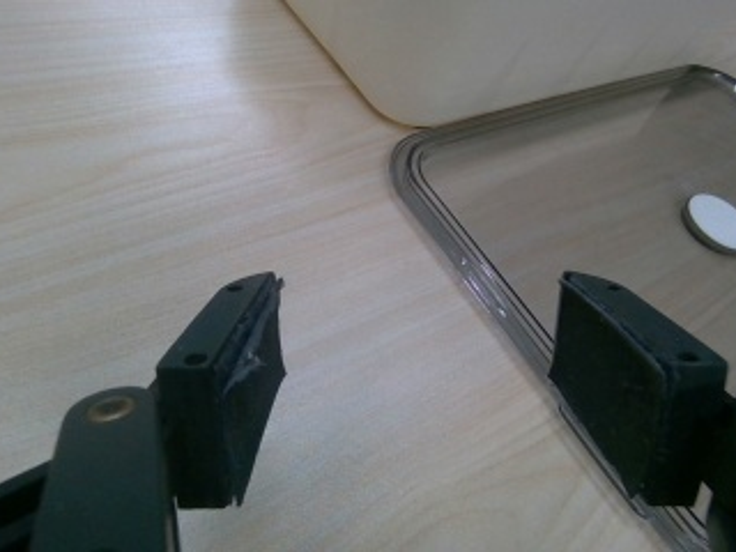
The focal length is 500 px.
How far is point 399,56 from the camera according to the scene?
20.7 centimetres

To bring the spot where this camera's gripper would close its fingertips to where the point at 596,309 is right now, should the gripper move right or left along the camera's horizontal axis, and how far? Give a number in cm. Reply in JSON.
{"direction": "right", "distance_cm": 2.9}

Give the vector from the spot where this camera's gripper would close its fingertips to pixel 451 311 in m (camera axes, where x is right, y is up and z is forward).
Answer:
(0.021, -0.006, 0.073)

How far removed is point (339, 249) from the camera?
7.48 inches

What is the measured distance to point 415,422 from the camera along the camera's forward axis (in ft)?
0.524

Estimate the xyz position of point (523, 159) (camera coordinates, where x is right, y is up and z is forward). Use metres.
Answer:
(0.077, 0.058, 0.247)

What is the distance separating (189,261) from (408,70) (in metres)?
0.119

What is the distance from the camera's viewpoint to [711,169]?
0.942 feet

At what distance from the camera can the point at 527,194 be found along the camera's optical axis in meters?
0.234

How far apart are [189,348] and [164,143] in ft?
0.493

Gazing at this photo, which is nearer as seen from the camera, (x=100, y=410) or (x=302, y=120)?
(x=100, y=410)

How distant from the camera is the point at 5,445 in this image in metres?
0.130

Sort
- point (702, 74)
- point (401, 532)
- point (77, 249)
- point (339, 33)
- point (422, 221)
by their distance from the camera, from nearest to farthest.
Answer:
1. point (401, 532)
2. point (77, 249)
3. point (422, 221)
4. point (339, 33)
5. point (702, 74)

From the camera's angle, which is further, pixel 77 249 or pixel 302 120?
pixel 302 120

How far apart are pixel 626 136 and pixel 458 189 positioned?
13.0cm

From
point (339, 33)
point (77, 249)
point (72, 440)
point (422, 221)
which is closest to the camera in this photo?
point (72, 440)

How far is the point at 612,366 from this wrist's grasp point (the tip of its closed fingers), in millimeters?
45

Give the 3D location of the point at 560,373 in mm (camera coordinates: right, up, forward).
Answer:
(39, -20, 100)

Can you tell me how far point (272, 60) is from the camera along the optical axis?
24.2cm

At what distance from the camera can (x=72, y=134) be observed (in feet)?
0.621

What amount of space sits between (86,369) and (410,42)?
166mm

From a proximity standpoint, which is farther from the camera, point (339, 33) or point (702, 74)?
point (702, 74)

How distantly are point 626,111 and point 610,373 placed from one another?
0.272 m

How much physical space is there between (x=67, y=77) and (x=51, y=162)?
4.8 cm

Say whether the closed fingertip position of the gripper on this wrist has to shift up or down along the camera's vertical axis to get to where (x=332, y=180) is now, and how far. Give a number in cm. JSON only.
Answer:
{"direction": "up", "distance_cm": 4.7}

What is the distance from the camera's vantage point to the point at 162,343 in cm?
15.5

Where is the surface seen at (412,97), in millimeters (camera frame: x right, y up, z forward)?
(20, 78, 219)
